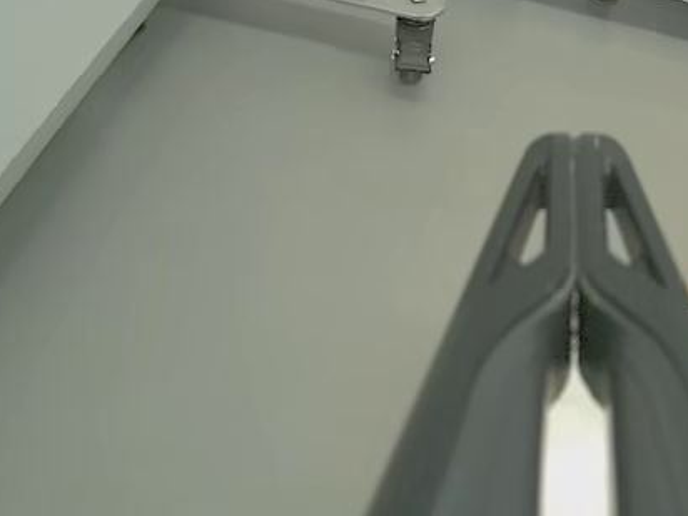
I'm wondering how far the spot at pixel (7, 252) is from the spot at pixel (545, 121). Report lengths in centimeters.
41.5 centimeters
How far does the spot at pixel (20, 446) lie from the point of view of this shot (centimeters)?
54.6 centimeters
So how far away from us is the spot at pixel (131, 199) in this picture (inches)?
25.3 inches
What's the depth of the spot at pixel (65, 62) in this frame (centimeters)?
56.5 centimeters
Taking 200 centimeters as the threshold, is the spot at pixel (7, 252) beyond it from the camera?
No
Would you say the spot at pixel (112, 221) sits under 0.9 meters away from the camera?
Yes
